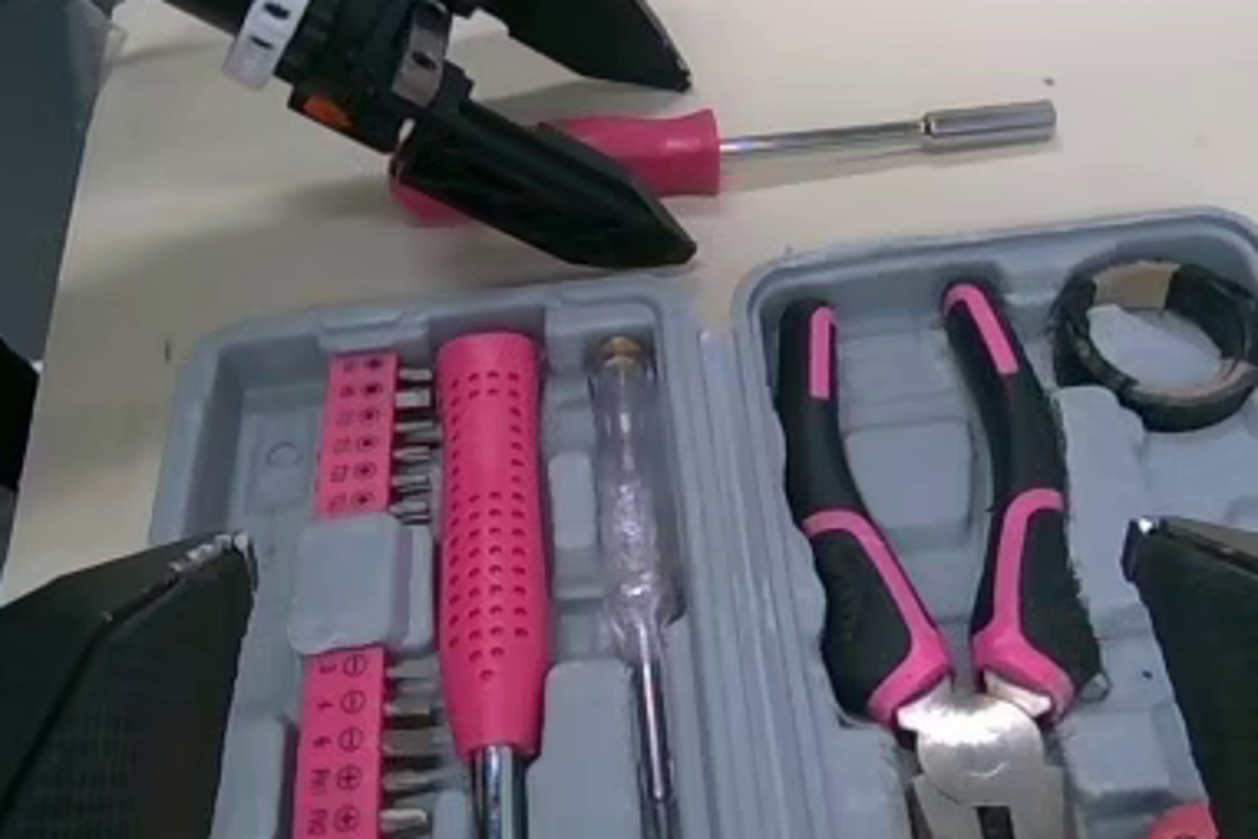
Comparing how far the screwdriver seen at [675, 156] and the pink perforated handle seen at [490, 546] are from the camera, the nearer is the pink perforated handle.
The breadth of the pink perforated handle seen at [490, 546] is about 2.1 cm.
